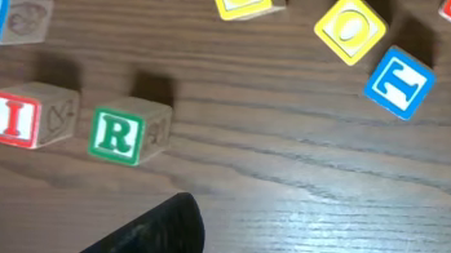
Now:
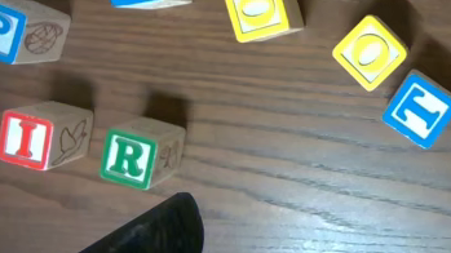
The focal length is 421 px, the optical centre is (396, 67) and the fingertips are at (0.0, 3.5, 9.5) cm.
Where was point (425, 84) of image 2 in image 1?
[404, 58]
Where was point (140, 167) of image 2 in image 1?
[128, 143]
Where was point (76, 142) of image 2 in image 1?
[64, 122]
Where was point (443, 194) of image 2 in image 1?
[424, 165]
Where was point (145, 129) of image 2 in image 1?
[132, 108]
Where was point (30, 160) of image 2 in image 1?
[18, 139]
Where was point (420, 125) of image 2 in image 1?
[400, 98]
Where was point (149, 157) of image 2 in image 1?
[137, 134]
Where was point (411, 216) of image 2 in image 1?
[393, 187]
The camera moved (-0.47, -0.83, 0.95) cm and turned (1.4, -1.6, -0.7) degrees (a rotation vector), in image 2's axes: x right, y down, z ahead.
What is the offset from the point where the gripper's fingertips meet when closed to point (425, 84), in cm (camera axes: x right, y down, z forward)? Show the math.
In image 1: (404, 58)
Lens distortion: small
Corrected for the turn = (404, 58) rotated by (-1.4, 1.6, 0.7) degrees = (416, 68)
Parallax in y = 68 - 84 = -16 px
Pixels from centre = 68 - 67 = 1 px
Depth = (focal length × move down - pixels from centre × move ahead) / parallax = (421 × (-0.83) - 1 × 0.95) / (-16) = (-349.43 - 0.95) / (-16) = -350.38 / (-16) = 21.9 cm
Right of the camera = (x - centre x) × depth / focal length = (425 - 396) × 21.9 / 421 = 1.5 cm
Down from the camera = (y - centre y) × depth / focal length = (84 - 67) × 21.9 / 421 = 0.9 cm
Offset = (right, down, depth) - fingertips = (1.5, 0.9, 21.9) - (0.0, 3.5, 9.5) = (1.5, -2.6, 12.4) cm
Between the fingers? no
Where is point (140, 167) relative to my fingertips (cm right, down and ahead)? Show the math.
In image 1: (128, 143)
Lens distortion: small
Corrected for the turn = (128, 143) rotated by (-1.4, 1.6, 0.7) degrees = (142, 149)
Parallax in y = 149 - 167 = -18 px
Pixels from centre = 149 - 67 = 82 px
Depth = (focal length × move down - pixels from centre × move ahead) / parallax = (421 × (-0.83) - 82 × 0.95) / (-18) = (-349.43 - 77.9) / (-18) = -427.33 / (-18) = 23.7 cm
Right of the camera ≈ -14.6 cm
Down from the camera ≈ 5.7 cm
Offset = (right, down, depth) - fingertips = (-14.6, 5.7, 23.7) - (0.0, 3.5, 9.5) = (-14.6, 2.2, 14.2) cm
Between the fingers? no
